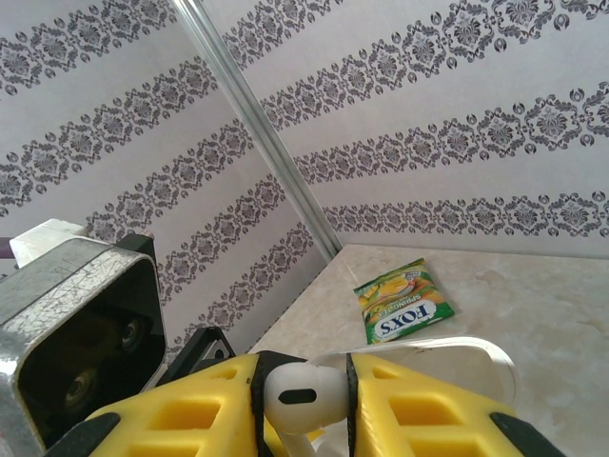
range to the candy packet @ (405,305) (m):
0.577
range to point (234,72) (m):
0.745
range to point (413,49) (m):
0.489
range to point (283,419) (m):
0.082
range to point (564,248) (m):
0.525
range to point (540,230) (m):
0.533
